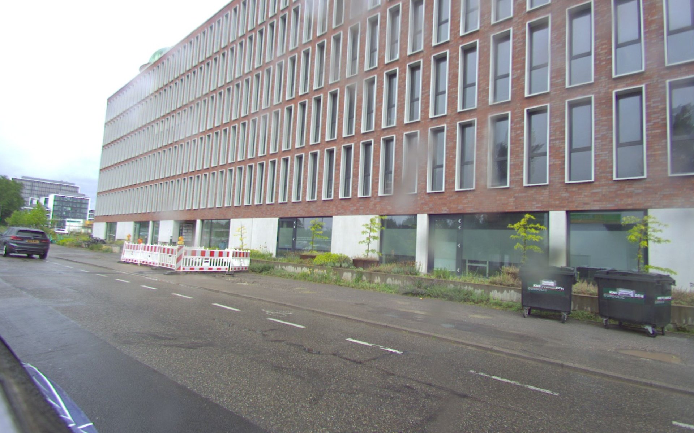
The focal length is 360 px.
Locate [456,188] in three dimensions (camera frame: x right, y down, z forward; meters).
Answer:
(4.84, -1.09, 15.21)

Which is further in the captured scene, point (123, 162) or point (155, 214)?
point (123, 162)

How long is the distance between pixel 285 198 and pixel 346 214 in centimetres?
548

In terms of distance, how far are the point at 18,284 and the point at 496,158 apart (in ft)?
51.7

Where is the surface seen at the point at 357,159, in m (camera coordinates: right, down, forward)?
(0.85, -2.91, 19.33)

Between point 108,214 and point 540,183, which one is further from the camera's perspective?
point 108,214

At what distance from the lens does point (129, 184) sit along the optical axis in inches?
1710

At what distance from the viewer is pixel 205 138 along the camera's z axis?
3146 centimetres

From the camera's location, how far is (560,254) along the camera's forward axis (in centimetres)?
1250

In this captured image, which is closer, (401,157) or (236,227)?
(401,157)

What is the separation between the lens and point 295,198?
74.5 ft

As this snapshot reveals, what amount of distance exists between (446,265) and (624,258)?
609 cm

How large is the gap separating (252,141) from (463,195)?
1713 centimetres

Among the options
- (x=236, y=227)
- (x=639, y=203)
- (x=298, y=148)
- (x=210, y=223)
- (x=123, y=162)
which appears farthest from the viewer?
(x=123, y=162)

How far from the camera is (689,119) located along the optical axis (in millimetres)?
13972

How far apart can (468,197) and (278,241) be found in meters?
12.3

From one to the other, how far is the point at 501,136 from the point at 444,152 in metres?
2.70

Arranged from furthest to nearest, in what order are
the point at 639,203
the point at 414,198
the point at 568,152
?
the point at 414,198
the point at 568,152
the point at 639,203

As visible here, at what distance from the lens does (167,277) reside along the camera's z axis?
13.4m

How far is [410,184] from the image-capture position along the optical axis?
1739 cm

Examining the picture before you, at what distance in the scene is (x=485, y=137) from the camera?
1467cm

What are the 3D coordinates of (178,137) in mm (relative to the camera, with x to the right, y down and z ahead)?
(-15999, -7425, 35418)

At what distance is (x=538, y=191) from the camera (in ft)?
43.1
